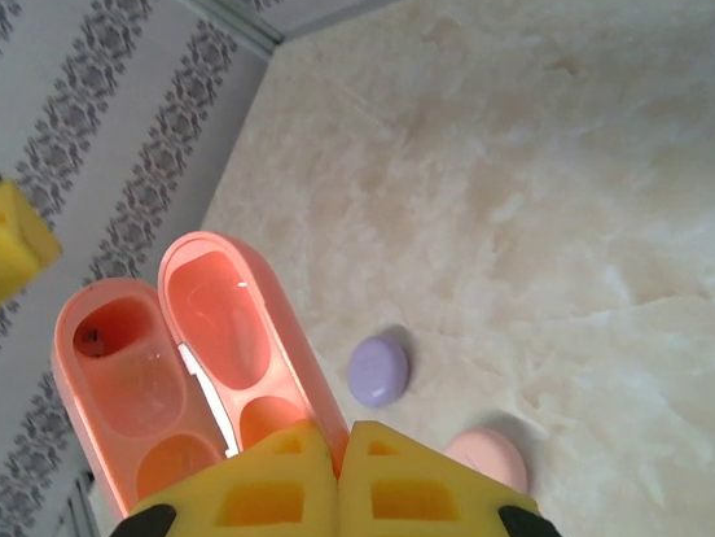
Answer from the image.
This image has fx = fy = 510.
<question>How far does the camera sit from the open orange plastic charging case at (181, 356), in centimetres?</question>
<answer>approximately 11.1 cm</answer>
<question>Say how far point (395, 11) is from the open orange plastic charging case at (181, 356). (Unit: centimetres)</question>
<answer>approximately 51.6 cm</answer>
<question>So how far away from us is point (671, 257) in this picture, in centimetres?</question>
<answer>approximately 25.7 cm</answer>
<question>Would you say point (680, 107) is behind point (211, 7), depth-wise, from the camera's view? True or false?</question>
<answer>false</answer>
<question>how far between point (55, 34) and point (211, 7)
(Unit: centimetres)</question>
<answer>approximately 21.9 cm</answer>
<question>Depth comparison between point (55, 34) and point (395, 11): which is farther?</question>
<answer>point (55, 34)</answer>
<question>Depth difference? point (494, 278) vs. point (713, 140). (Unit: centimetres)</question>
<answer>approximately 6.9 cm</answer>
